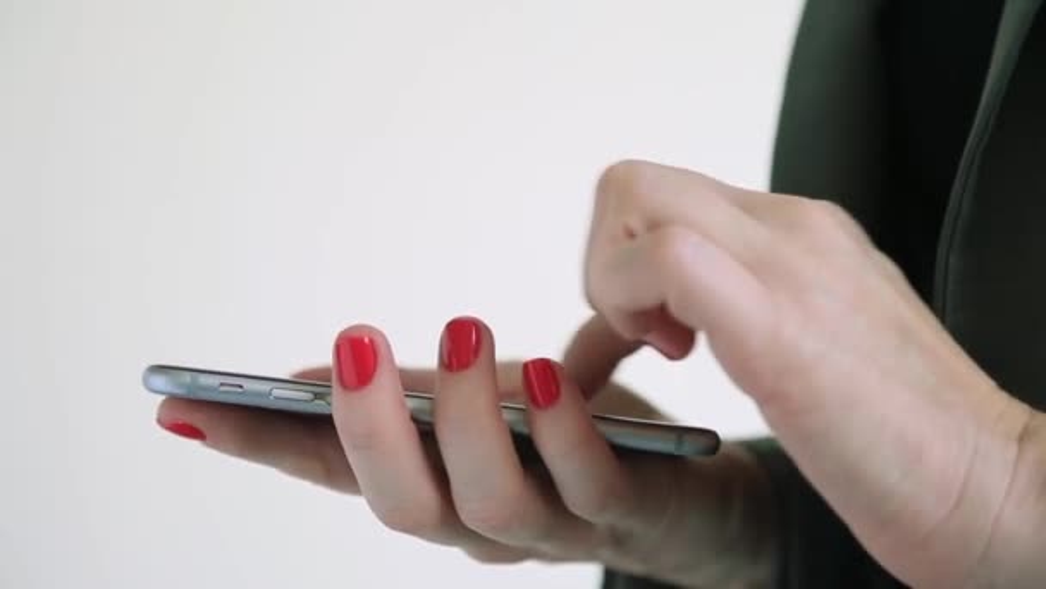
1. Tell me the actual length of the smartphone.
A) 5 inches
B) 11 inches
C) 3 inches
A
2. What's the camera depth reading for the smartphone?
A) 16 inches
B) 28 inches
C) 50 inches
A
